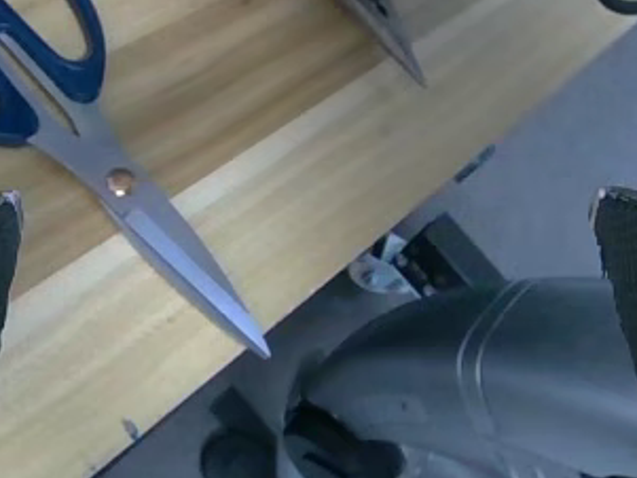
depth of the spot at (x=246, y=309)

27.3 cm

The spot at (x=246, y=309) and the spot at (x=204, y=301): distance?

1.5 cm

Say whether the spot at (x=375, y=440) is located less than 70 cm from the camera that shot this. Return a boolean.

true

